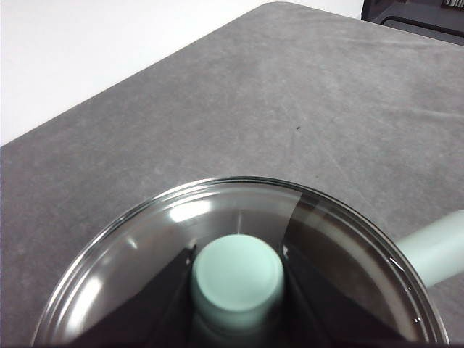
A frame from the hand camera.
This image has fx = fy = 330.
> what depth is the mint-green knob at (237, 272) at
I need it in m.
0.101 m.
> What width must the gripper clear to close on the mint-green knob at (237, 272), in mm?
27 mm.
